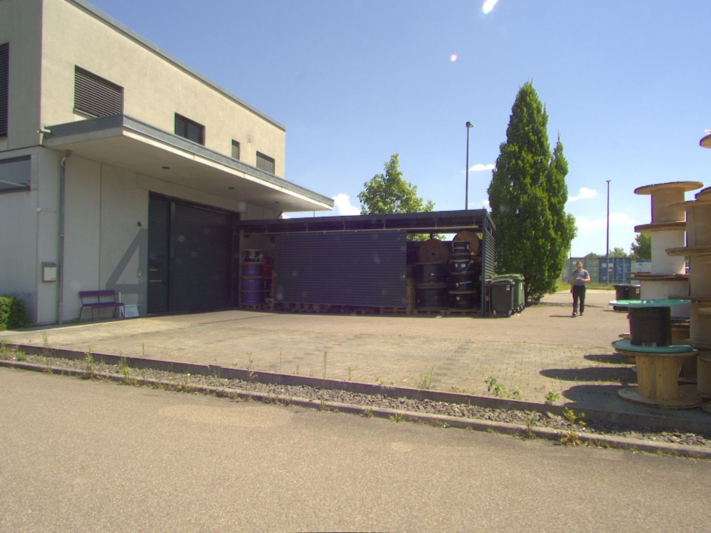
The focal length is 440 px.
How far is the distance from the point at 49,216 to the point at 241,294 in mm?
9028

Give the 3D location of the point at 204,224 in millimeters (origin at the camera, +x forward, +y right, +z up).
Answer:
(17997, -6302, 1703)

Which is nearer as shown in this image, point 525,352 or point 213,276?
point 525,352

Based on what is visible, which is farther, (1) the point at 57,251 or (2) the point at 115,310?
(2) the point at 115,310

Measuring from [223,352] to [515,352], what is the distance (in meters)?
5.46

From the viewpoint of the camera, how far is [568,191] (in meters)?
18.7

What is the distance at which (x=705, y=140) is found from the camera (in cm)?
479

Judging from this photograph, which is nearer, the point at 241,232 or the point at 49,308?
the point at 49,308

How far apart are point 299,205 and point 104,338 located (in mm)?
12037

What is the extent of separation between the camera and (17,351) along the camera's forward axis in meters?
8.16

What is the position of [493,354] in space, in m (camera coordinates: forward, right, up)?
(8.15, 2.54, -1.57)

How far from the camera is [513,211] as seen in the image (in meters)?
20.8

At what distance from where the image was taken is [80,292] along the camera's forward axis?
12573 millimetres

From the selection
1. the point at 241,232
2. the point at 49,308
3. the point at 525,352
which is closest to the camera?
the point at 525,352

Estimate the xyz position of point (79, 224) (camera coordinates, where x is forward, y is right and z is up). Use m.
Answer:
(12.58, -8.13, 1.19)

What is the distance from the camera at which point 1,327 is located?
10.6 m

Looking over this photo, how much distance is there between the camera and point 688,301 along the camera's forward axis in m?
5.16

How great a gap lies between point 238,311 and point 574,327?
39.7 ft

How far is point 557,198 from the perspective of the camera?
61.1ft

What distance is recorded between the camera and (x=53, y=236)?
468 inches

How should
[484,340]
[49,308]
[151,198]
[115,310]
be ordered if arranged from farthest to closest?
[151,198] → [115,310] → [49,308] → [484,340]

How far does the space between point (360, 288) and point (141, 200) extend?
8255 mm

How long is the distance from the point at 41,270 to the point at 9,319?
4.76 ft
